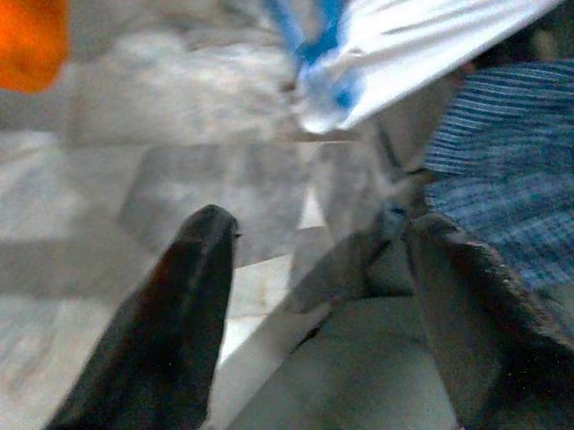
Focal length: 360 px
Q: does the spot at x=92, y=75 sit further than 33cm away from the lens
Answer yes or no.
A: Yes.
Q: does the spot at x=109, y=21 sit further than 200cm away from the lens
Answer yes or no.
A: No.
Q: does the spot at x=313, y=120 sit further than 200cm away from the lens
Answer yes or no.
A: No.
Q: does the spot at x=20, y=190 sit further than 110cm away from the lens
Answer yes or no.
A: No.
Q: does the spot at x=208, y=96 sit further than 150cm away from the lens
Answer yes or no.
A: No.
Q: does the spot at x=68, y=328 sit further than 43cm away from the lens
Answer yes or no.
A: Yes.
